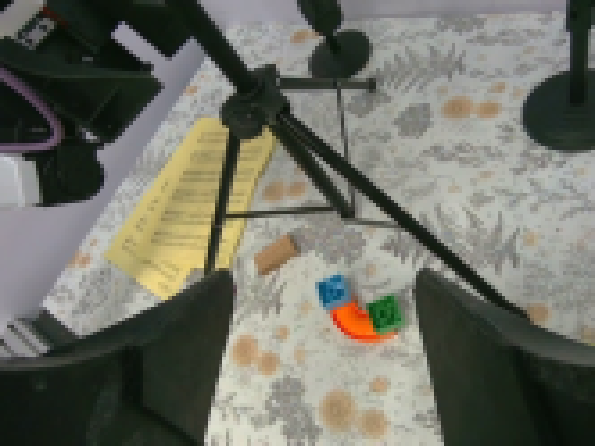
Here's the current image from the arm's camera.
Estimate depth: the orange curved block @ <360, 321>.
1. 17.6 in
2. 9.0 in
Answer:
1.
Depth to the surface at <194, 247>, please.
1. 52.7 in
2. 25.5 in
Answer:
2.
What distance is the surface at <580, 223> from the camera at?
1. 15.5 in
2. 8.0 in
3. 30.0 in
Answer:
1.
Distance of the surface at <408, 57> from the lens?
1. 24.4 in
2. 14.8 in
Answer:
1.
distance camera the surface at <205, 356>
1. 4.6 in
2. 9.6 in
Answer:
1.
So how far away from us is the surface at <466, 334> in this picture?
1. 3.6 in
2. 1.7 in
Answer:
1.
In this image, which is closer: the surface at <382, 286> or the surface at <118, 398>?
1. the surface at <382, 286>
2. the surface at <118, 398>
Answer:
2.
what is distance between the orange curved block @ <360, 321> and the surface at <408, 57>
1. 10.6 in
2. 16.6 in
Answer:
2.
